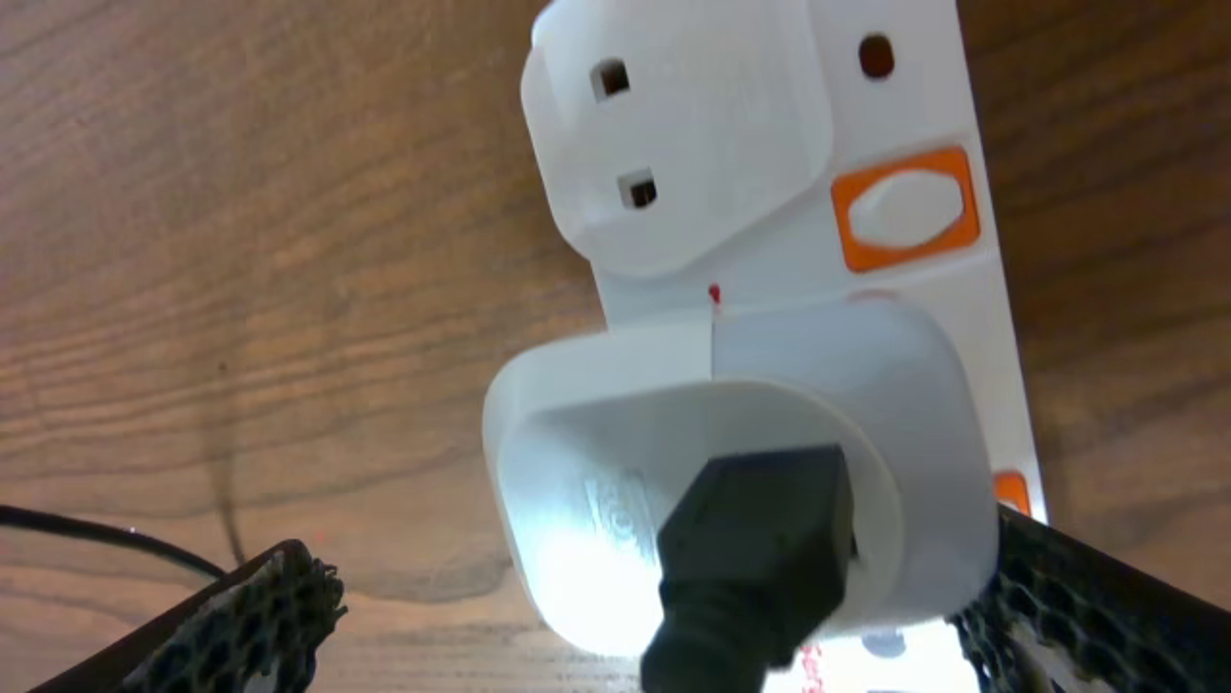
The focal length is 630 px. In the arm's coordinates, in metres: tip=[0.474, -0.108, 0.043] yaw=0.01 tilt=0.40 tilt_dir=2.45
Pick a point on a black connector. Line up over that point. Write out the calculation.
Black connector: pixel (754, 538)
Going straight down, the gripper lands at: (608, 572)
Offset right in the image: about 0.023 m
Offset up in the image: about 0.025 m
Image right, in the arm's axes = (cos(yaw), sin(yaw)) = (cos(0.01), sin(0.01)) = (1.000, 0.010)
Image up, in the arm's axes = (-sin(yaw), cos(yaw)) = (-0.010, 1.000)
Move = offset right * image right + offset up * image up = 0.023 * (1.000, 0.010) + 0.025 * (-0.010, 1.000) = (0.023, 0.025) m
Goal = tip + move = (0.474, -0.108) + (0.023, 0.025) = (0.497, -0.083) m
Distance to move = sqrt(0.023^2 + 0.025^2) = 0.034 m
Lined up to begin with (within 0.02 m)? 0.034 >= 0.02, so no
